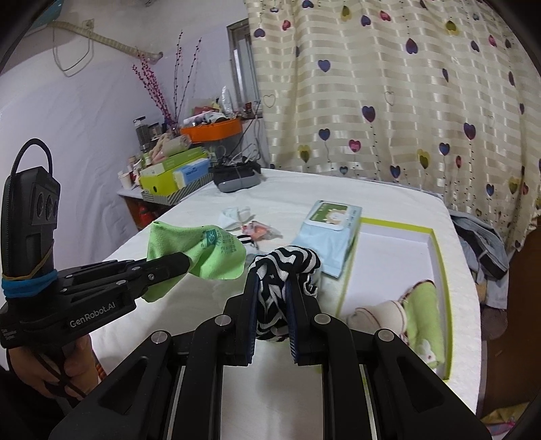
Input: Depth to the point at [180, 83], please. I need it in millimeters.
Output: Depth: 875 mm.
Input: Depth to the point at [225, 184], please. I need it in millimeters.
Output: Depth: 607 mm.
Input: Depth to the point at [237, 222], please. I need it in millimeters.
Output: Depth: 419 mm.
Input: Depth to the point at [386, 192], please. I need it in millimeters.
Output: Depth: 500 mm.
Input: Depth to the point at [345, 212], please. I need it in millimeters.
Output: Depth: 333 mm.
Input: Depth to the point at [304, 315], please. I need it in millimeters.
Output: Depth: 82 mm.
